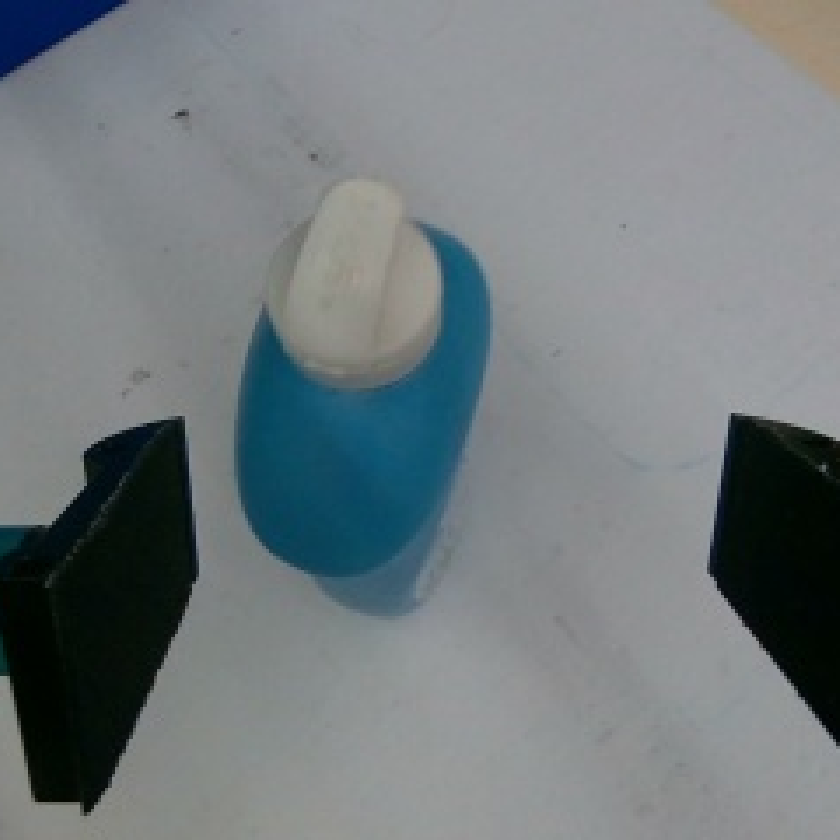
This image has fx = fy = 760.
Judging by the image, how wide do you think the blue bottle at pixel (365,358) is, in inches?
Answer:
1.9 in
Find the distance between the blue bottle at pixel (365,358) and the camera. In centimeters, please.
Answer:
14.1 cm
